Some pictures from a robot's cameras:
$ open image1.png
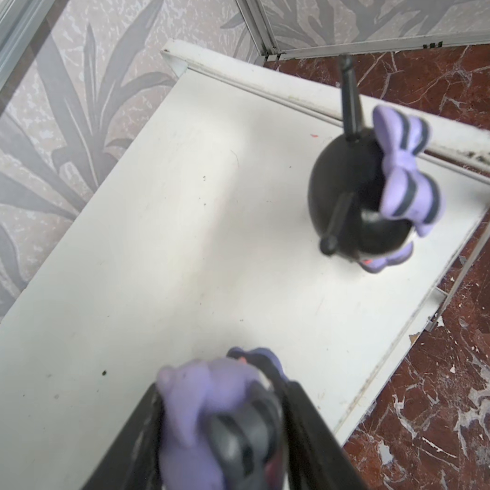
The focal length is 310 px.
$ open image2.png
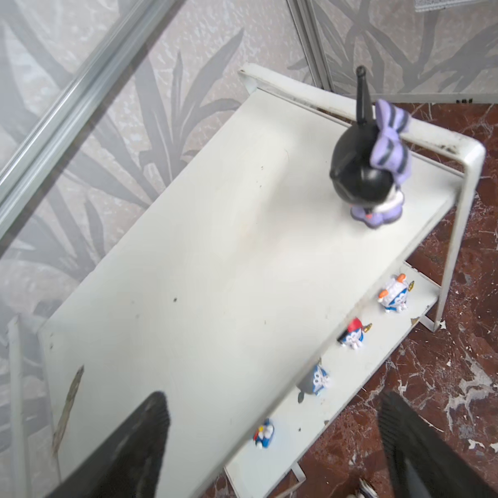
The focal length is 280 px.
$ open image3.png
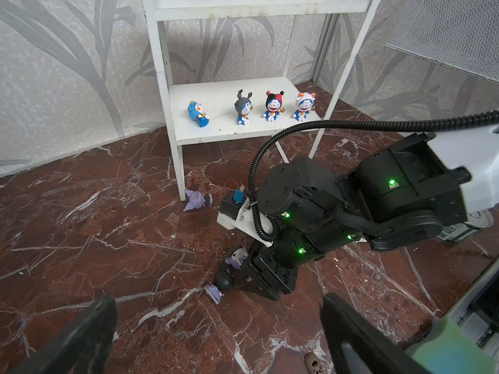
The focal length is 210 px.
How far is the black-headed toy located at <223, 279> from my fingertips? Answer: That's about 10.8 in.
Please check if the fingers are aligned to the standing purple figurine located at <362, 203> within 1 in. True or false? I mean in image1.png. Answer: False
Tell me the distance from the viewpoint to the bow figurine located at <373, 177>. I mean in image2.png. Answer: I'd estimate 4.5 in.
